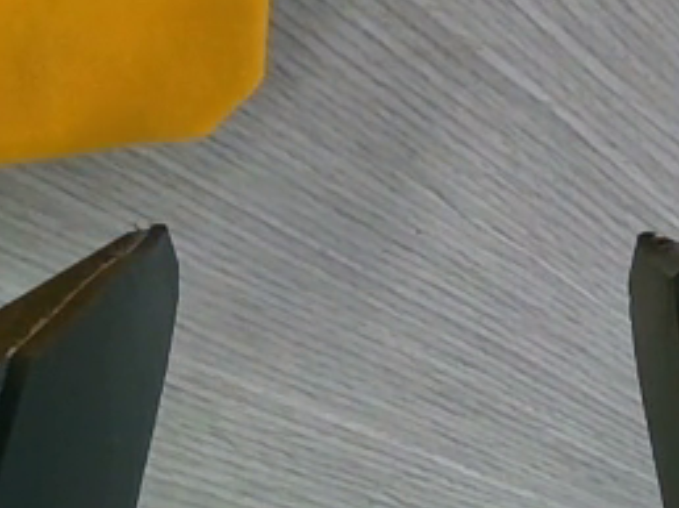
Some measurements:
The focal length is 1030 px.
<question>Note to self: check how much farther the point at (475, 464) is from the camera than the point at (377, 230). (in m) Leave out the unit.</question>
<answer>0.04</answer>
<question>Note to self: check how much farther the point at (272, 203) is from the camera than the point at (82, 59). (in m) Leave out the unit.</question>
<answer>0.04</answer>
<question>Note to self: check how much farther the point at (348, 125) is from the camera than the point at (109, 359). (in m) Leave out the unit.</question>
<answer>0.08</answer>
